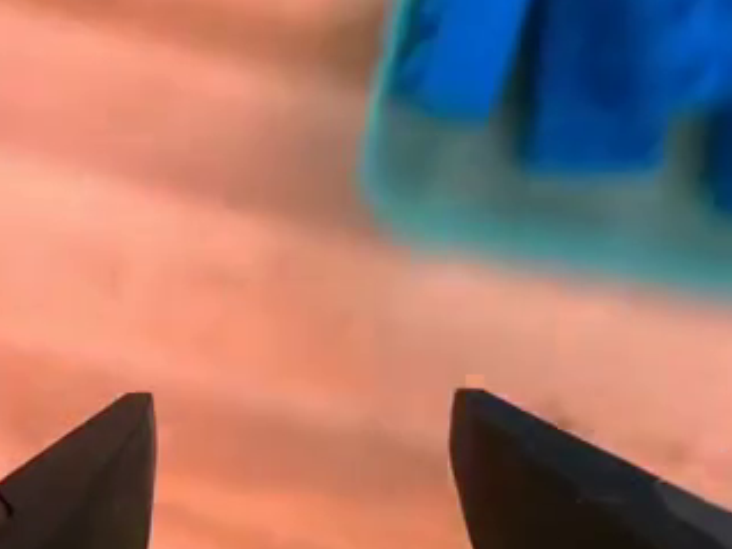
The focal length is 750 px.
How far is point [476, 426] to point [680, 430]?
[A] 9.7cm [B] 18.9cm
[B]

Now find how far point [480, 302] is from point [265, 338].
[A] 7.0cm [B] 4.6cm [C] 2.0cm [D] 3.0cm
[A]

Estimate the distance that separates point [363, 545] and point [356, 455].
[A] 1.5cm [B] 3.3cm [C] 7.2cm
[B]

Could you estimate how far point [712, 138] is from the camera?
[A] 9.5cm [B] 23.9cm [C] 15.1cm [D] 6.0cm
[B]

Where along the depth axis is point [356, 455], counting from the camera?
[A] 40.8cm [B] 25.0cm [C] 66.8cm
[B]

